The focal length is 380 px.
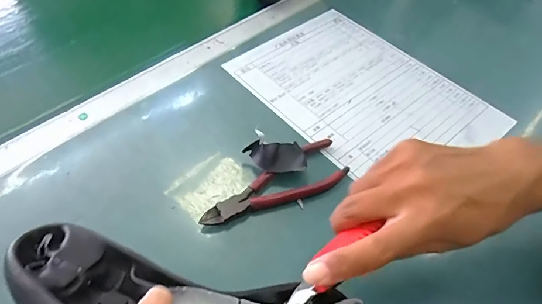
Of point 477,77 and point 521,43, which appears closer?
point 521,43

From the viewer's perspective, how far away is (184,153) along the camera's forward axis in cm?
39.9

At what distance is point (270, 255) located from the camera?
33.5 centimetres

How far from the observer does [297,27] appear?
53.1 centimetres

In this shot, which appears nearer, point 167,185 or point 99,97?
point 167,185

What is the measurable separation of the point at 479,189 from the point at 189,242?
0.23m

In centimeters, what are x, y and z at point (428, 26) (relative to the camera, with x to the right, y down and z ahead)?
(29.8, -23.9, 71.8)

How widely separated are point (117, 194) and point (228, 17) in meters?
1.23

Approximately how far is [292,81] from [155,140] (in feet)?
0.59

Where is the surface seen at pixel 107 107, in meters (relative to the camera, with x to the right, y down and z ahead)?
(-0.188, -0.052, 0.436)

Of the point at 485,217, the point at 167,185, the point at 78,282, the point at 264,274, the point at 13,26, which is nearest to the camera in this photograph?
the point at 78,282

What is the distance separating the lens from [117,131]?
411 mm

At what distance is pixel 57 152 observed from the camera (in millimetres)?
391

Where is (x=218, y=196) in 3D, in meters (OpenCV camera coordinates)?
(-0.051, 0.043, 0.364)

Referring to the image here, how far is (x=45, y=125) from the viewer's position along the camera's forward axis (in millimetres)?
414

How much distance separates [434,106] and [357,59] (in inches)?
4.50

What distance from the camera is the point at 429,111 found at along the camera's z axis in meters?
0.45

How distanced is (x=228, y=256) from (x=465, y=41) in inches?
24.87

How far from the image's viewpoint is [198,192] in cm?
36.8

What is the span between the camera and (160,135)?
0.41 meters

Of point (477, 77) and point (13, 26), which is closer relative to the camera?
point (13, 26)

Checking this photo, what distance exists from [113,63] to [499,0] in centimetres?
137.4

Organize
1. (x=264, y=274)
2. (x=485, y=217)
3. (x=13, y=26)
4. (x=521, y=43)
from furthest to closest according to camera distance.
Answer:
(x=521, y=43)
(x=13, y=26)
(x=264, y=274)
(x=485, y=217)
